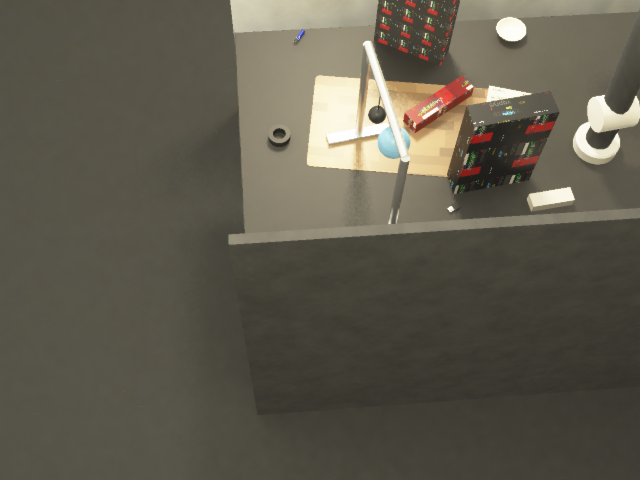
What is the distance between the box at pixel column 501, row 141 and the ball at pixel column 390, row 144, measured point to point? They're about 0.30 m apart.
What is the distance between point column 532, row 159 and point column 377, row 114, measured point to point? They're about 0.41 m apart.
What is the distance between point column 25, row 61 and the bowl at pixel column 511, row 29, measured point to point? They're about 1.68 m apart.
